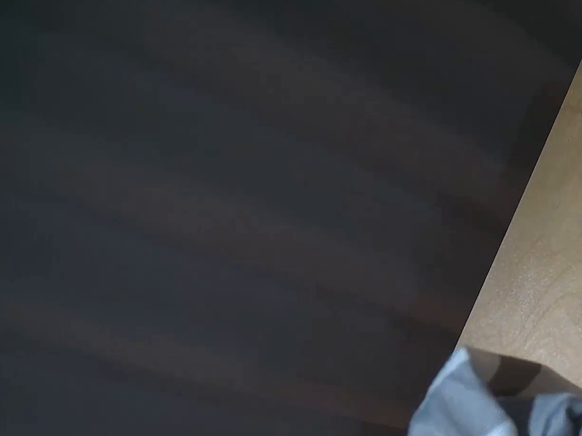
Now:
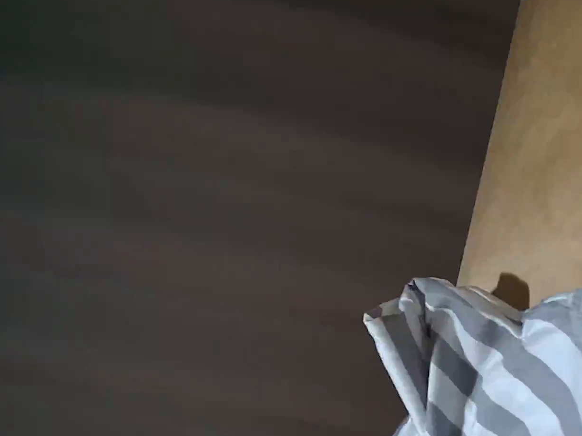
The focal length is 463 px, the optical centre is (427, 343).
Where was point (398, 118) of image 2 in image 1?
[368, 42]
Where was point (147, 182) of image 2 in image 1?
[39, 58]
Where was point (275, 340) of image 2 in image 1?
[169, 284]
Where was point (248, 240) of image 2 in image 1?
[153, 152]
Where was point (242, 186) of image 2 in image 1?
[158, 82]
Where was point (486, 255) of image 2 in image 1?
[562, 259]
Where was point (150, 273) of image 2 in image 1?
[20, 176]
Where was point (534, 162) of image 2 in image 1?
out of view
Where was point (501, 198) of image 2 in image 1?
out of view
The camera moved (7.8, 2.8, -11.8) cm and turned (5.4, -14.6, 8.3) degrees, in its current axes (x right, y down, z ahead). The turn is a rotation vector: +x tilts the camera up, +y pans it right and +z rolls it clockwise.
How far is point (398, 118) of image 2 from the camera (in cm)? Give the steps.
Match in image 1: (368, 42)
Lens distortion: too large to triangulate
Estimated depth ≈ 81.2 cm
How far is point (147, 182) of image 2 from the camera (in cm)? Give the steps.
Match in image 1: (39, 58)
Lens distortion: too large to triangulate
Estimated depth ≈ 75.4 cm
